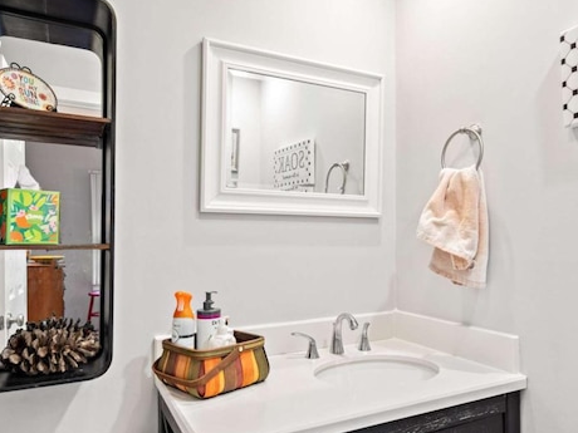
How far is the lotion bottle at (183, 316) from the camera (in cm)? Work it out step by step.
Edges: (186, 291), (183, 347)
Real size ≈ 15.4 cm
Size in the image = √((186 - 183)² + (347 - 291)²) = 56 px
Focal length ≈ 440 px
Distance = focal length × real size / size in the image = 440 × 15.4 / 56 = 121.0 cm
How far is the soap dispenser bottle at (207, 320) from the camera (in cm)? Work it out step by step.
Edges: (208, 291), (208, 348)
Real size ≈ 15.8 cm
Size in the image = 348 - 291 = 57 px
Distance = focal length × real size / size in the image = 440 × 15.8 / 57 = 122.0 cm
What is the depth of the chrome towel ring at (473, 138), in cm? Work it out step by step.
Edges: (477, 125), (477, 169)
Real size ≈ 14.8 cm
Size in the image = 169 - 125 = 44 px
Distance = focal length × real size / size in the image = 440 × 14.8 / 44 = 148.0 cm
